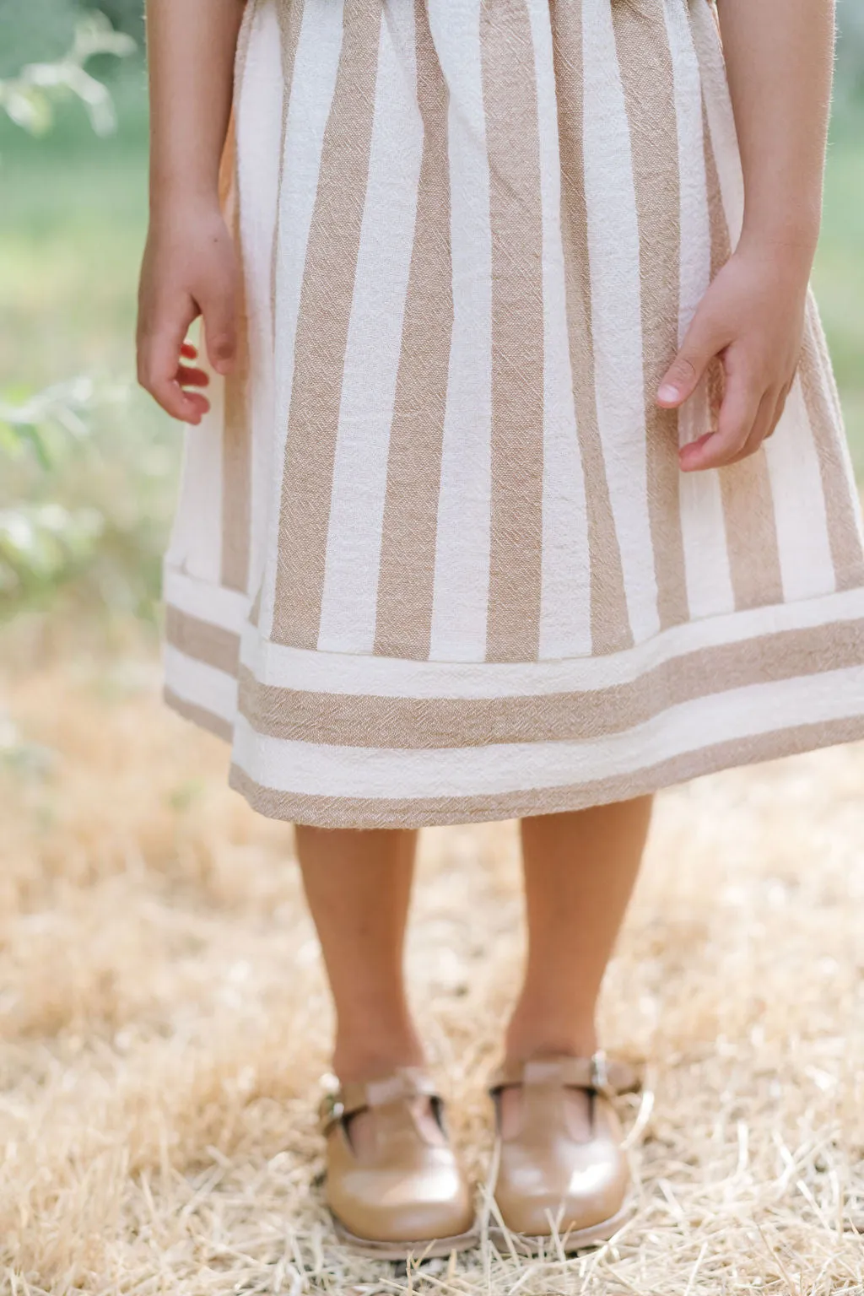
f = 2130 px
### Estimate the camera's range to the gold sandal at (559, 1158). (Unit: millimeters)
about 975 mm

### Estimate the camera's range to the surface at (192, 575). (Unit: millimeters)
about 996 mm

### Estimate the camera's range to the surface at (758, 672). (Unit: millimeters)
about 923 mm

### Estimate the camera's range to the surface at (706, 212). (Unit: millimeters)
about 882 mm

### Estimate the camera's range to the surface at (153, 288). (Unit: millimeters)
about 915 mm

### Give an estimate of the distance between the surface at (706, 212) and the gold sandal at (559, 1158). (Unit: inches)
about 16.9 in

